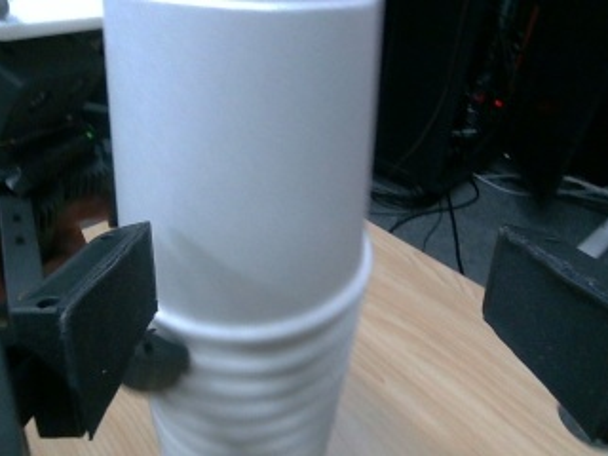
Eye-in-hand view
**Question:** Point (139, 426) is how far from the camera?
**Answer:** 0.336 meters.

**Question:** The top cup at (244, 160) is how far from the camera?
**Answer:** 0.101 meters.

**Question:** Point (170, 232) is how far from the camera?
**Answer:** 0.112 meters.

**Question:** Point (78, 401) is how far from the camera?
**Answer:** 0.061 meters.

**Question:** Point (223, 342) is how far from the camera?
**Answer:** 0.125 meters.

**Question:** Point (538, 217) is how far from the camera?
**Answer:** 1.790 meters.

